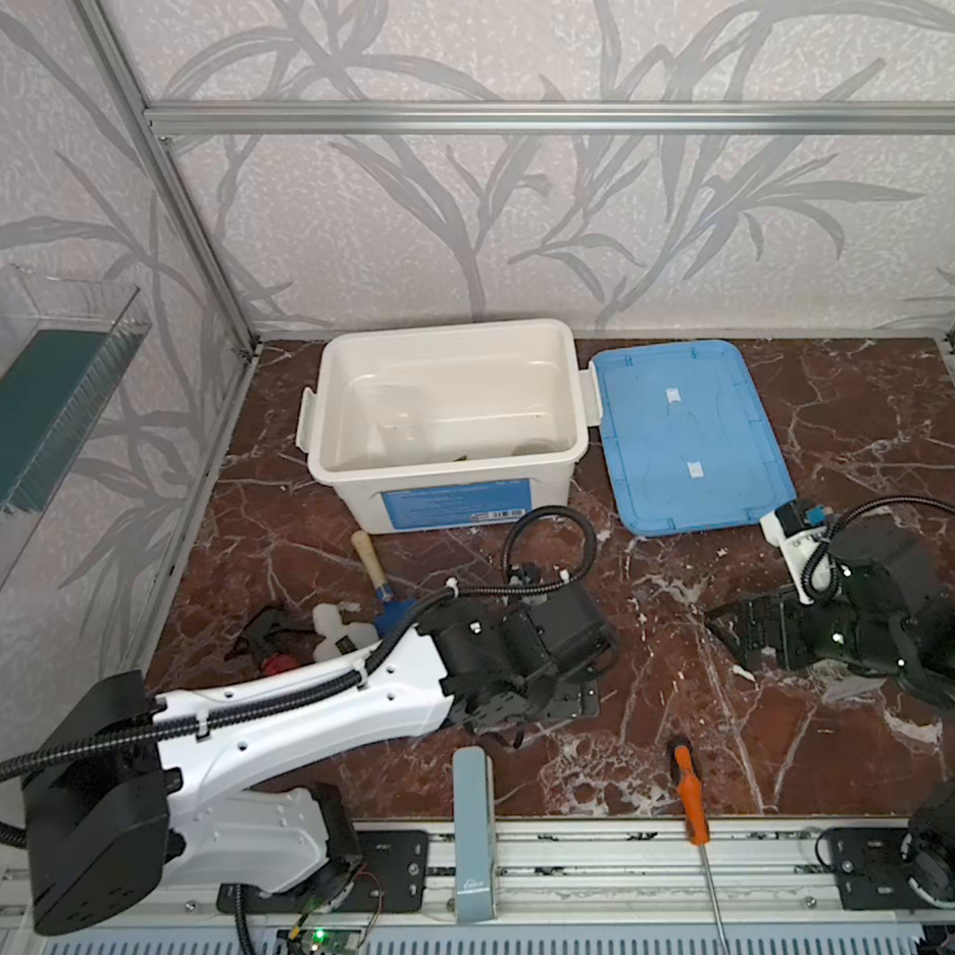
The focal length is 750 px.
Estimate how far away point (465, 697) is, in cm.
53.1
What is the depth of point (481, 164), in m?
1.048
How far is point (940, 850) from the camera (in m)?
0.655
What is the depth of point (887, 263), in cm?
118.8
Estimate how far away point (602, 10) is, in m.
0.892
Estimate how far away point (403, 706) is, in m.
0.503
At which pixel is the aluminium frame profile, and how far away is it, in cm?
(171, 118), 95.7 cm
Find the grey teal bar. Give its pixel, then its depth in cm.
(474, 769), 76.1 cm
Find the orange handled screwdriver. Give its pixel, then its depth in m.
(686, 763), 0.792 m
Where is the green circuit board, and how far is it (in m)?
(293, 948), 0.721 m
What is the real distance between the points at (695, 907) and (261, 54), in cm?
107.0
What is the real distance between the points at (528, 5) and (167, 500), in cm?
81.7
